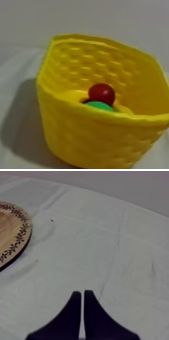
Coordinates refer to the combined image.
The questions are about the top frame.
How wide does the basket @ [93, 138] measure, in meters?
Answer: 0.158
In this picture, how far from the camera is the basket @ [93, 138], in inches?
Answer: 12.1
